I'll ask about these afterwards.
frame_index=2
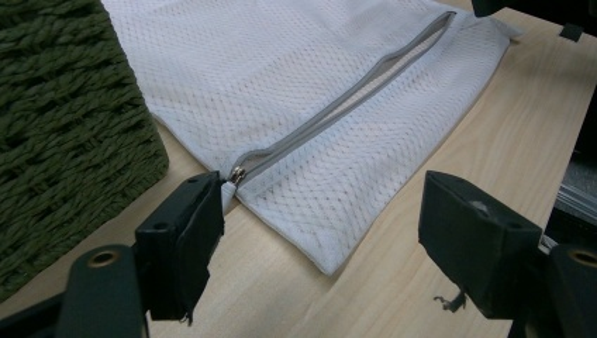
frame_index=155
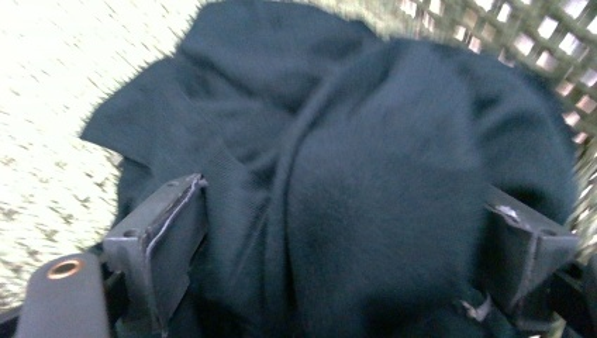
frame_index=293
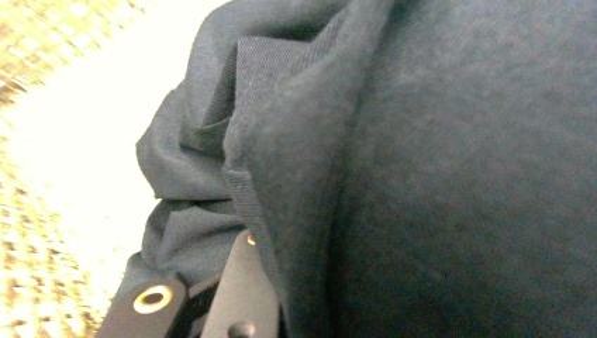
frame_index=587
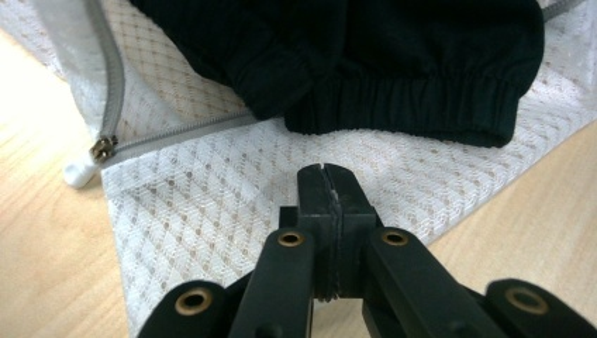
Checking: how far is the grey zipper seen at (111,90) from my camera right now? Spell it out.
One hundred thirteen millimetres
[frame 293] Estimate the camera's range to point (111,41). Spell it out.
Two hundred thirty-nine millimetres
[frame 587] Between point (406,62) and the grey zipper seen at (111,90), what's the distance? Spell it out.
One hundred thirteen millimetres
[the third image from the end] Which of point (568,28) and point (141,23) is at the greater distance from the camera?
Point (141,23)
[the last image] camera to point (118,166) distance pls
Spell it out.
One hundred six millimetres
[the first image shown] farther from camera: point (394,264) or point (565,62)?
Point (565,62)
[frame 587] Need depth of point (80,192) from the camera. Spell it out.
One hundred fourteen millimetres
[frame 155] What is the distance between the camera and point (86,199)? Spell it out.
One hundred fifty-seven millimetres
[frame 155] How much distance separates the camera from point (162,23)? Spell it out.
One hundred seventy-eight millimetres
